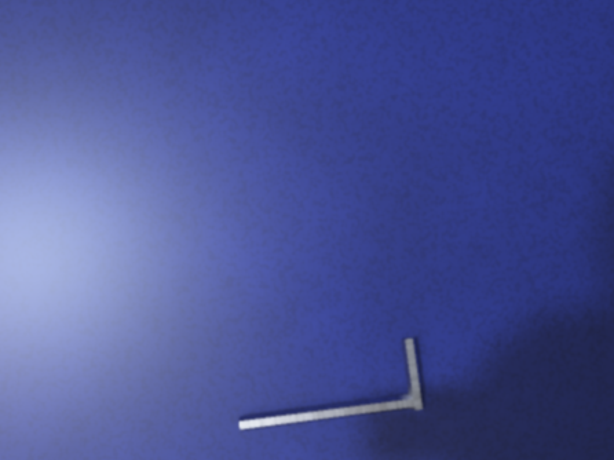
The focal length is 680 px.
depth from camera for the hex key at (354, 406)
0.212m
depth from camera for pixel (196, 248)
0.219m
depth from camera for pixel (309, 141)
0.218m
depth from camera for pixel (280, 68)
0.219m
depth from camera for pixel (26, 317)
0.220m
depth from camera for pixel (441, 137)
0.217m
